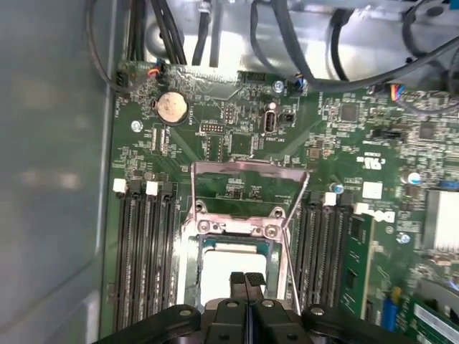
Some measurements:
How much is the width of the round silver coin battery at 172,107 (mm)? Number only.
21
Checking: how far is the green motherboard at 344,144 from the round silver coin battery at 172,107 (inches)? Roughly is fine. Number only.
5
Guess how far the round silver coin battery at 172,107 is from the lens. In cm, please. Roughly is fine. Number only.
19
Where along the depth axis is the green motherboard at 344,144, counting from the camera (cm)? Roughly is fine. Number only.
20
